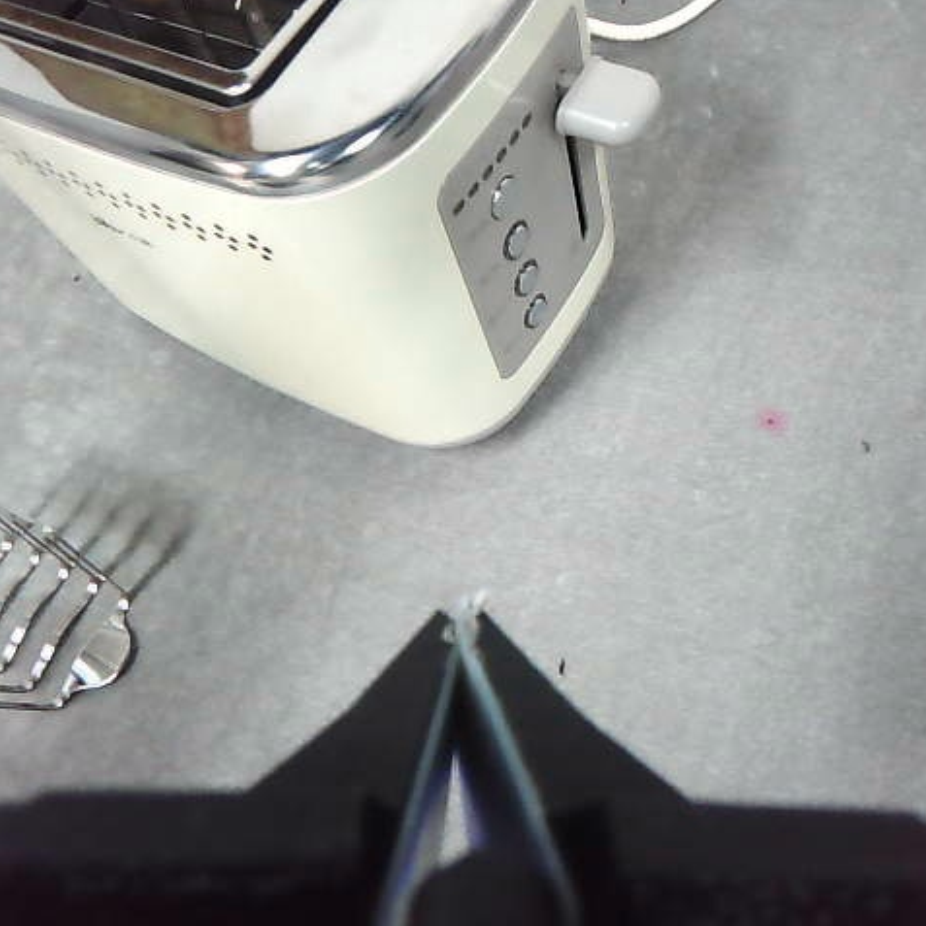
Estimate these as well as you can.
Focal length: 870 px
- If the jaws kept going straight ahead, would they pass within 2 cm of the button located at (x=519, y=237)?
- No
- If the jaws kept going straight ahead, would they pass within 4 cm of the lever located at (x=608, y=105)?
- No
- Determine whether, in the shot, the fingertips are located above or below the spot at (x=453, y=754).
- In the shot, the fingertips are above the spot at (x=453, y=754).
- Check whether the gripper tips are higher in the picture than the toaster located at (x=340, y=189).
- No.
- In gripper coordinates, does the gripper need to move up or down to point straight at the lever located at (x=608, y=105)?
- In the gripper's own frame, the vertical direction toward the lever located at (x=608, y=105) is up.
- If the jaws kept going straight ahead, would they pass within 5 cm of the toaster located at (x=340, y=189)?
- No
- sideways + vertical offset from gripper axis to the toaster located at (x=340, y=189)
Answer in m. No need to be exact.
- It's 0.04 m left and 0.05 m up in the gripper's frame.
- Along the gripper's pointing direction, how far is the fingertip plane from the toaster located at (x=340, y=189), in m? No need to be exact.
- Still 0.13 m.
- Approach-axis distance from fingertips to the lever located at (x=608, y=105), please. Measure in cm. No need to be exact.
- Still 19 cm.
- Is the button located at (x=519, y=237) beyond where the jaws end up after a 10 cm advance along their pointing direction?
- Yes
